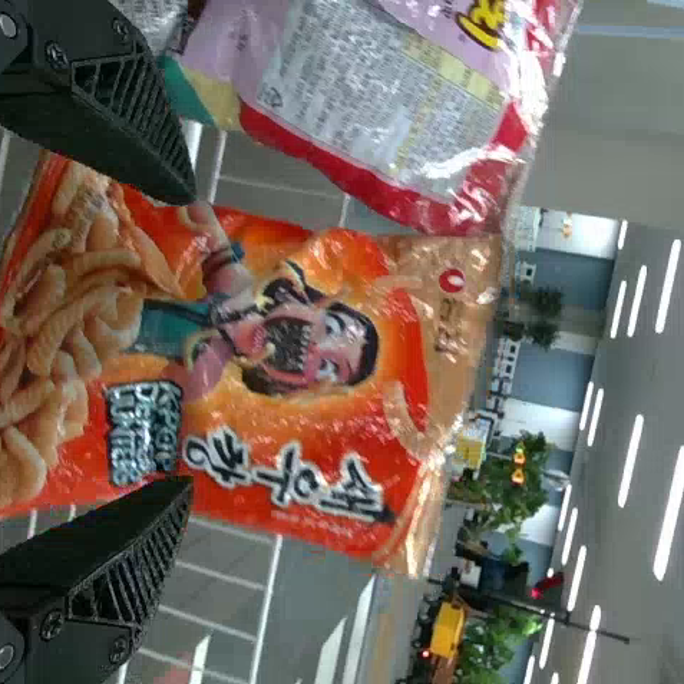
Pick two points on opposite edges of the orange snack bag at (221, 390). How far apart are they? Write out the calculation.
Physical size ≈ 13.3 cm
Opposite edges: (199, 513), (254, 217)
Size in the image = √((254 − 199)² + (513 − 217)²) = 301 px
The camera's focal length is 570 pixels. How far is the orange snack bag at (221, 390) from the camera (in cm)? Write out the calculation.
Distance = focal length × physical size / size in the image = 570 × 13.3 / 301 = 25.2 cm
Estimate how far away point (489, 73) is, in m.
0.233
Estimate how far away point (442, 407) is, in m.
0.253
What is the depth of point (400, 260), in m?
0.255
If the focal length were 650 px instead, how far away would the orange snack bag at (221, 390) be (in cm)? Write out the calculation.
Distance = focal length × physical size / size in the image = 650 × 13.3 / 301 = 28.7 cm
